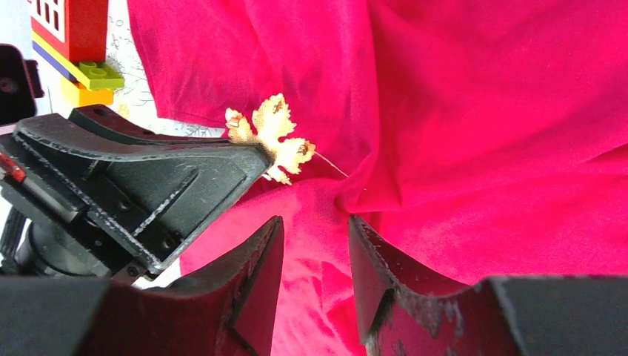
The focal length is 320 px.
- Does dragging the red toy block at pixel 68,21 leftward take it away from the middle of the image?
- yes
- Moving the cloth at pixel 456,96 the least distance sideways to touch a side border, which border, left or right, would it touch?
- right
